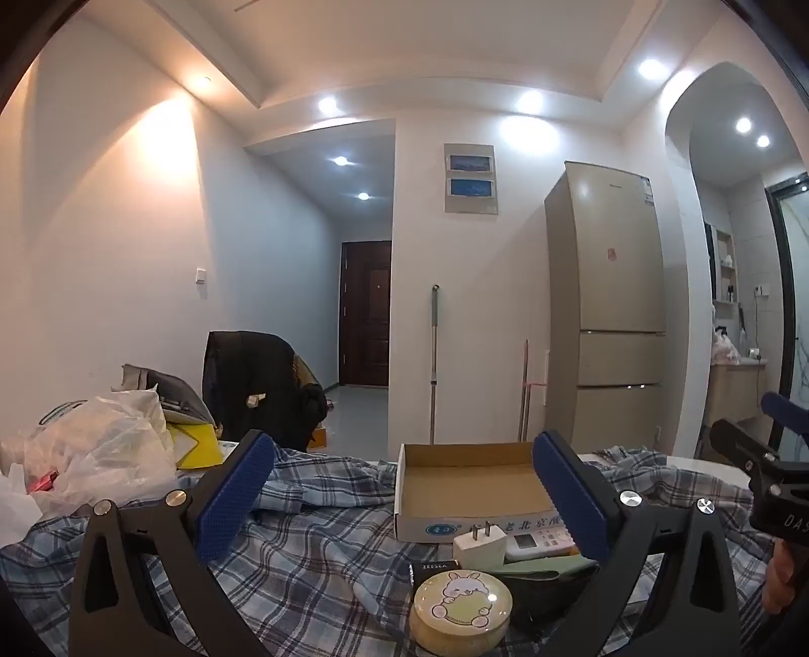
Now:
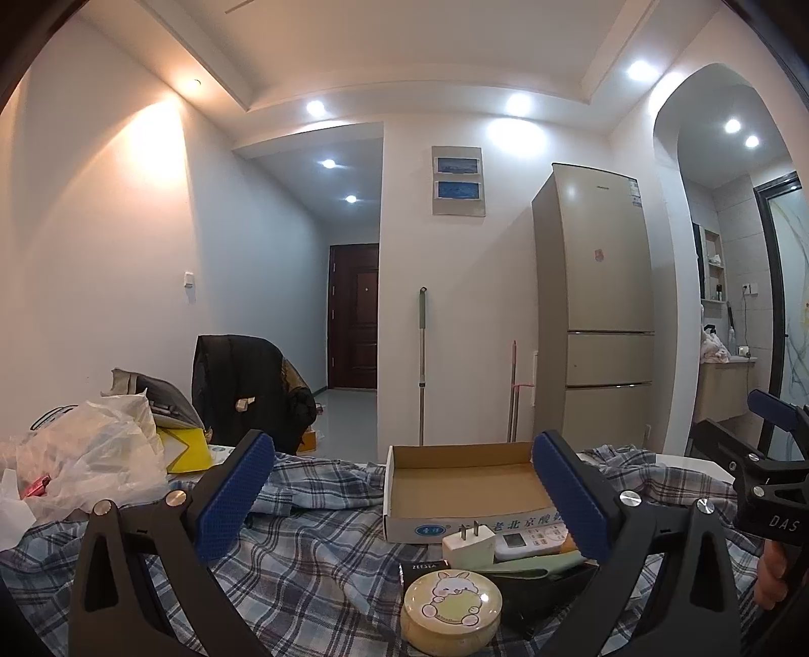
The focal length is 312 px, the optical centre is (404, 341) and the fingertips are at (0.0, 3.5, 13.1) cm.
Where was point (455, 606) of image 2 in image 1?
[465, 606]
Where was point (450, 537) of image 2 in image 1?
[461, 537]
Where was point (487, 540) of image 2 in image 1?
[498, 540]
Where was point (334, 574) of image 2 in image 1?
[344, 572]
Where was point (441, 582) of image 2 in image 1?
[451, 582]
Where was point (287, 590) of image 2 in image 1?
[296, 588]
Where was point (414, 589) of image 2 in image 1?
[424, 589]
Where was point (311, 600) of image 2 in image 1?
[319, 599]
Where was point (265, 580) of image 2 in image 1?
[274, 577]
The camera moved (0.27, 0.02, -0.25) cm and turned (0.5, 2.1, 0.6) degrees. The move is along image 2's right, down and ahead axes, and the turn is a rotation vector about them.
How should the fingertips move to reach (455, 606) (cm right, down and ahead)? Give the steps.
In image 1: (465, 606)
Lens distortion: too large to triangulate
Estimated depth ≈ 14.6 cm
Right of the camera ≈ 3.3 cm
Down from the camera ≈ 17.3 cm
Offset = (right, down, depth) - fingertips = (3.3, 17.3, 14.6) - (0.0, 3.5, 13.1) = (3.3, 13.8, 1.5) cm
Is that point where the fingertips would close? no
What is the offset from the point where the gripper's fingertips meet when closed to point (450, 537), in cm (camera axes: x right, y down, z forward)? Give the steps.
In image 1: (461, 537)
Lens distortion: too large to triangulate
Estimated depth ≈ 23.5 cm
Right of the camera ≈ 4.1 cm
Down from the camera ≈ 17.5 cm
Offset = (right, down, depth) - fingertips = (4.1, 17.5, 23.5) - (0.0, 3.5, 13.1) = (4.1, 14.0, 10.4) cm
Is that point where the fingertips would close? no
